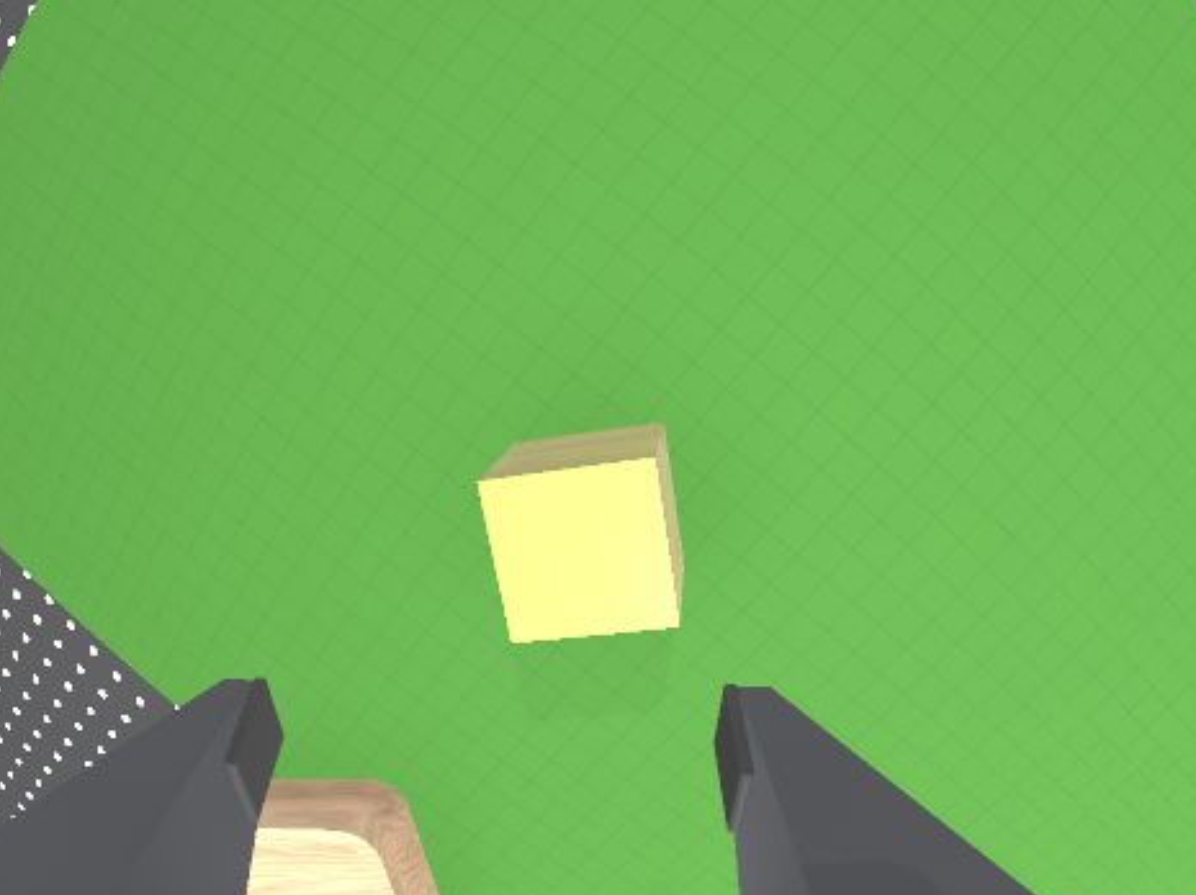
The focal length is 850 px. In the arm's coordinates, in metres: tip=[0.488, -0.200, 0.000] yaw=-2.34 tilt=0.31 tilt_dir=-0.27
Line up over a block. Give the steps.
Block: at (585, 533)
Spot straight below the gripper: (577, 528)
Error right in the image: about 0.002 m
Error up in the image: about -0.001 m
Image right, in the arm's axes = (cos(yaw), sin(yaw)) = (cos(-2.34), sin(-2.34)) = (-0.696, -0.718)
Image up, in the arm's axes = (-sin(yaw), cos(yaw)) = (0.718, -0.696)
Move = error right * image right + error up * image up = 0.002 * (-0.696, -0.718) + (-0.001) * (0.718, -0.696) = (-0.002, -0.001) m
New position = tip + move = (0.488, -0.200) + (-0.002, -0.001) = (0.486, -0.201) m
Distance to move = sqrt((-0.002)^2 + (-0.001)^2) = 0.002 m
Lined up before the move (within 0.02 m)? 0.002 < 0.02, so yes
